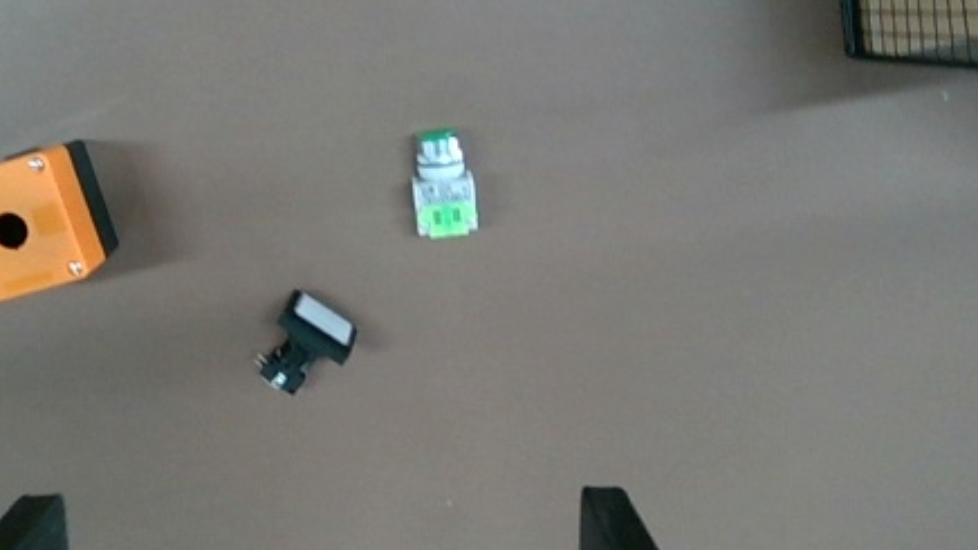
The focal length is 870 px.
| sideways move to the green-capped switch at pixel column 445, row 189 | right: 4.7 centimeters |
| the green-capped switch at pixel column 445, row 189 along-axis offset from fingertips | 37.6 centimeters |
